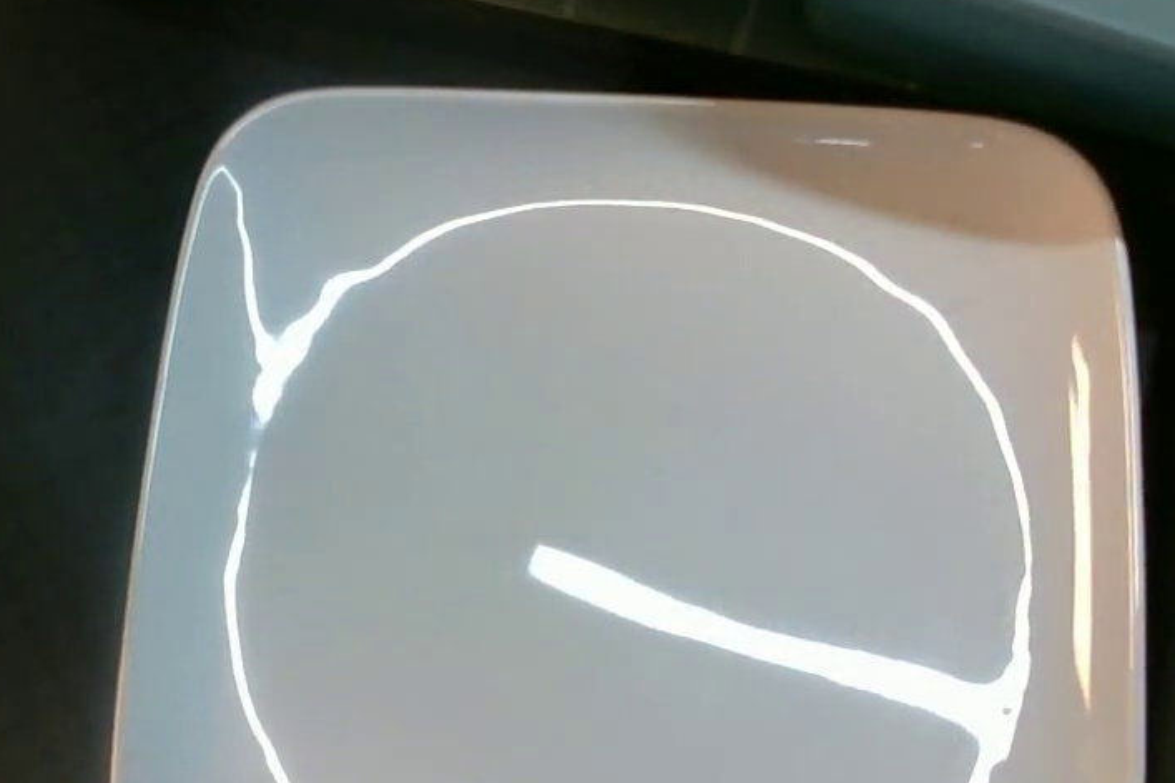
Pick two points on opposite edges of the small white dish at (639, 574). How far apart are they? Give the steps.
True size ≈ 24.7 cm
Opposite edges: (134, 559), (1140, 612)
Size in pixels = √((1140 − 134)² + (612 − 559)²) = 1007 px
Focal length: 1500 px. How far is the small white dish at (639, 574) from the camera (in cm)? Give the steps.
Depth = focal length × true size ÷ size in pixels = 1500 × 24.7 ÷ 1007 = 36.8 cm
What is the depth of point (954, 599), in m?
0.376
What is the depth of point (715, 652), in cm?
37.7
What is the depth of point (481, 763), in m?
0.374
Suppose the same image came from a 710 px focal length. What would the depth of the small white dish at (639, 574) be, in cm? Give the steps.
Depth = focal length × true size ÷ size in pixels = 710 × 24.7 ÷ 1007 = 17.4 cm
